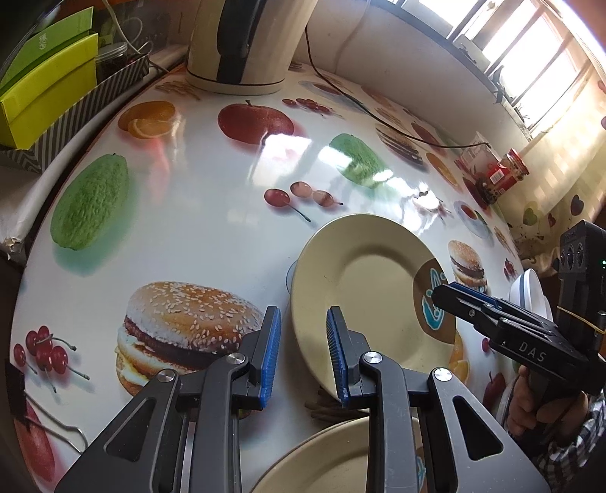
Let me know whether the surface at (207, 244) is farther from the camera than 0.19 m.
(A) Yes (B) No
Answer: (B) No
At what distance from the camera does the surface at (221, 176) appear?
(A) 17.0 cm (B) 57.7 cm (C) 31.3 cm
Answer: (A) 17.0 cm
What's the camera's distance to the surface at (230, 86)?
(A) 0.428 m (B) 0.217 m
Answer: (B) 0.217 m
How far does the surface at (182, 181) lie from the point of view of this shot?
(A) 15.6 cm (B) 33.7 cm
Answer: (A) 15.6 cm
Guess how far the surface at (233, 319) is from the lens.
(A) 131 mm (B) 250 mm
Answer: (A) 131 mm
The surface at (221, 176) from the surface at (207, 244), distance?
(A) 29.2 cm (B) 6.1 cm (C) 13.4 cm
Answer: (B) 6.1 cm
